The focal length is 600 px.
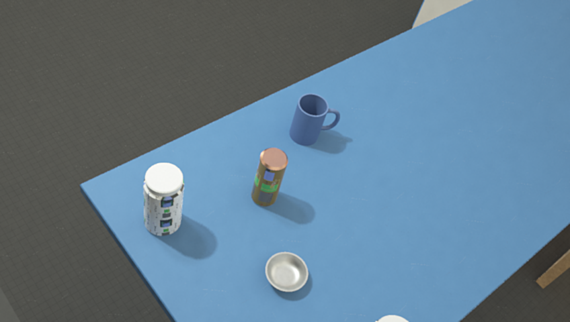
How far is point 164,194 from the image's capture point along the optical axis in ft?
3.323

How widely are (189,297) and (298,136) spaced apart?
1.410ft

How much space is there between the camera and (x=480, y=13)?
174.2 centimetres

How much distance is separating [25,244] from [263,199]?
96.4 cm

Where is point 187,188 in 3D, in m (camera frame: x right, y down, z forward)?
(-0.196, 0.055, 1.198)

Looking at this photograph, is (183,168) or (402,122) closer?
(183,168)

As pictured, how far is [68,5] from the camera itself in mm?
2424

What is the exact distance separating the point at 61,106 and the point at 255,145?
43.43 inches

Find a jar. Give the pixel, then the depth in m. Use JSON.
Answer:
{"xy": [163, 198], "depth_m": 1.021}

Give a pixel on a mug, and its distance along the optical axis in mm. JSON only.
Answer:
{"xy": [310, 124], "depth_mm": 1262}

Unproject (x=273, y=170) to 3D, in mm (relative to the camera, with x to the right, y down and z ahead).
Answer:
(-22, 17, 1101)

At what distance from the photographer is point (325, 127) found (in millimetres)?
1326

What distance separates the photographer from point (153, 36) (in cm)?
240.8

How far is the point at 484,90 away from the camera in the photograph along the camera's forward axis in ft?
5.061

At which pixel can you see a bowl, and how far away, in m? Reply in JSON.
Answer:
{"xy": [286, 272], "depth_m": 1.122}

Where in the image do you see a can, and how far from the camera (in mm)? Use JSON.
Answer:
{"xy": [269, 176], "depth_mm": 1119}

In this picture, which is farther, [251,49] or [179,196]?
[251,49]

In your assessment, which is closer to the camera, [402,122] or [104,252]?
[402,122]

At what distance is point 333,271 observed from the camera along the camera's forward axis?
3.758 ft

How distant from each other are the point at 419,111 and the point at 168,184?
702 mm

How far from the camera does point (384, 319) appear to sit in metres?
0.969
